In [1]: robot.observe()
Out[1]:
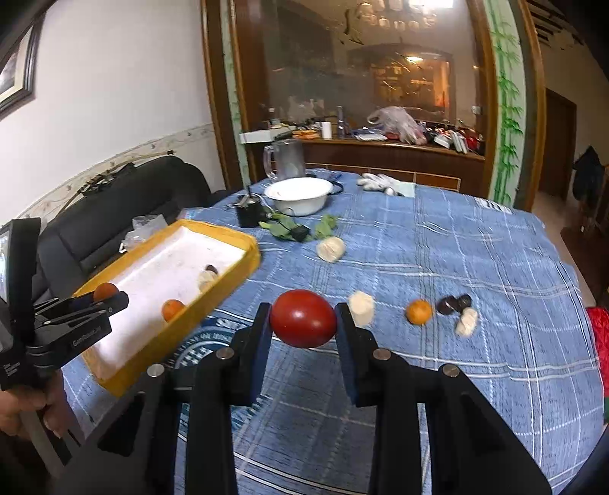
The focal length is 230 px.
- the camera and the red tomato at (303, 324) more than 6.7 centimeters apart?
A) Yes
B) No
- A
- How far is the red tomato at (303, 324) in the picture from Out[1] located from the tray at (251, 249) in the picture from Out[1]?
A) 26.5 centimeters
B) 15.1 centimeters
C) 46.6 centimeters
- A
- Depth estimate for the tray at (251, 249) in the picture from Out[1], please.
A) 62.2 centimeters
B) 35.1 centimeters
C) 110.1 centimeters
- B
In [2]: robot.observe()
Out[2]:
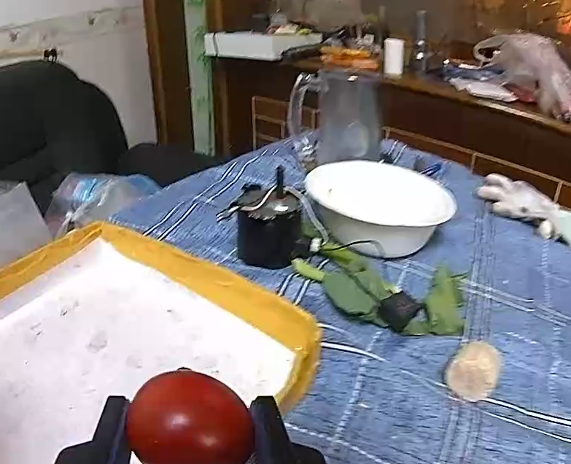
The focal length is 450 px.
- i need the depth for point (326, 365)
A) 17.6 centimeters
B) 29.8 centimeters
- B
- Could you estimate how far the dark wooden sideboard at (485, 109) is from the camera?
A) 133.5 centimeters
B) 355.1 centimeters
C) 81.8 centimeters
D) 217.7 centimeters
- C
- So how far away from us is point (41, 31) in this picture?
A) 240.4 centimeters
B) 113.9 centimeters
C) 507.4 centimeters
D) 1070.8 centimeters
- B
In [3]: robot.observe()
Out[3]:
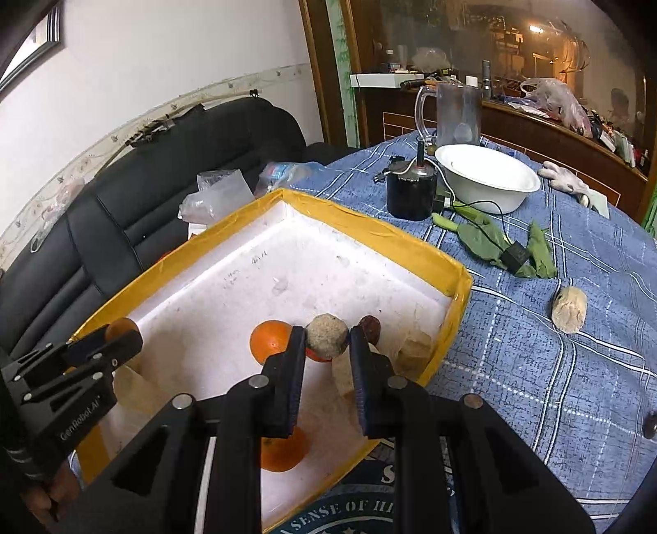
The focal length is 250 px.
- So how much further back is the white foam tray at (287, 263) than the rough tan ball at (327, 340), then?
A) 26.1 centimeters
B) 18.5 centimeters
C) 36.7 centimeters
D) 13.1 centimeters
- D
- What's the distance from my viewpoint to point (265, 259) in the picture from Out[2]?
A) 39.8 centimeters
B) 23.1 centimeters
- A
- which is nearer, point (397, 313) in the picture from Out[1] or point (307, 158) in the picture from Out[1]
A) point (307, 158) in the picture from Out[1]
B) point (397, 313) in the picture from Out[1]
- B
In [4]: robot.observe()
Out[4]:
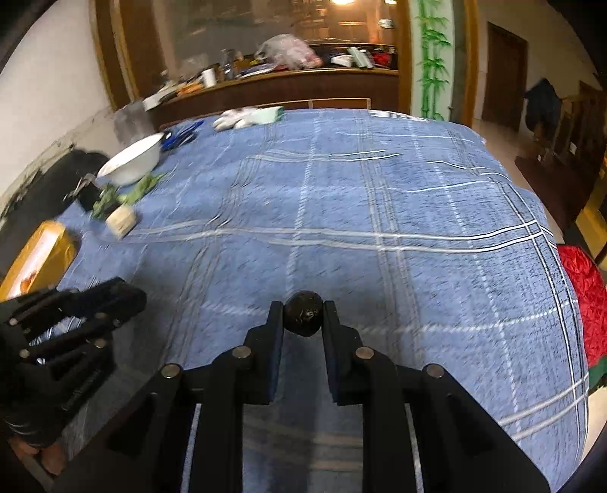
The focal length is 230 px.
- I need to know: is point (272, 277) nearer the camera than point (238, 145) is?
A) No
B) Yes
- B
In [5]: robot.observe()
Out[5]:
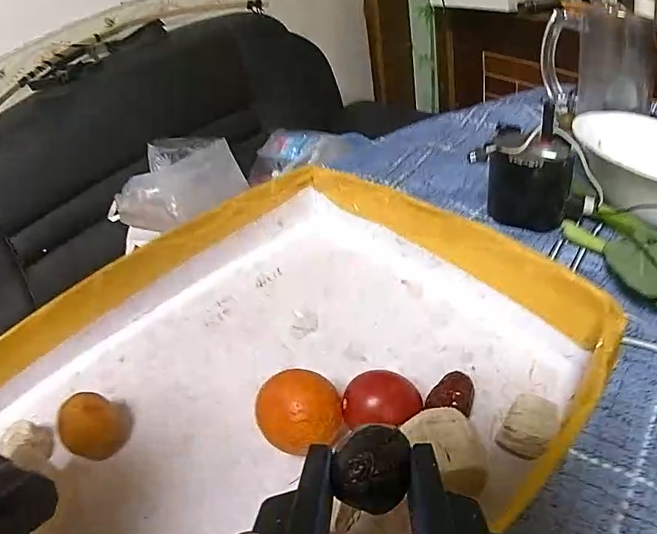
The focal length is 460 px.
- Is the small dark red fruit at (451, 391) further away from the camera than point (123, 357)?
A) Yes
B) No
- B
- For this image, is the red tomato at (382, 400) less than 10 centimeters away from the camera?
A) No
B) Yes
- A
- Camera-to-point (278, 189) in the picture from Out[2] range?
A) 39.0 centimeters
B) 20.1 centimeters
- A
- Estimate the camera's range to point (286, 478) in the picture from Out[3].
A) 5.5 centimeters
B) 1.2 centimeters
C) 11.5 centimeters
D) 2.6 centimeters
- C
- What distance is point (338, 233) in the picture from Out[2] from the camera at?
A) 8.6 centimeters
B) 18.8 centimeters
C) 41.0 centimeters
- C
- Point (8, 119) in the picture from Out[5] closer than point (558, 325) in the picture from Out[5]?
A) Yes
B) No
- B
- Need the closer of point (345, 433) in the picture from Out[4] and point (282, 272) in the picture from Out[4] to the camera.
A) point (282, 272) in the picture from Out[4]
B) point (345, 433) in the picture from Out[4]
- B
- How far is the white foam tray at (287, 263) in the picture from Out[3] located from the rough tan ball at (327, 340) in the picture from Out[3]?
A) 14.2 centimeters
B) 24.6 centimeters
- A
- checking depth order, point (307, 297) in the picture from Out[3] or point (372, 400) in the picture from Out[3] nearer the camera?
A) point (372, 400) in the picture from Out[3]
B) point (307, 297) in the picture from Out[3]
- A
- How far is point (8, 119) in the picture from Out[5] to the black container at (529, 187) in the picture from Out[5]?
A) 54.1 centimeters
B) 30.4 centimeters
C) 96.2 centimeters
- C
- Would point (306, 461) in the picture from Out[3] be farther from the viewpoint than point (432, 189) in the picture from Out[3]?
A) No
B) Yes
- A
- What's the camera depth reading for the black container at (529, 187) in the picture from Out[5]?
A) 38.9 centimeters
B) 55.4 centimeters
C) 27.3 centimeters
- C
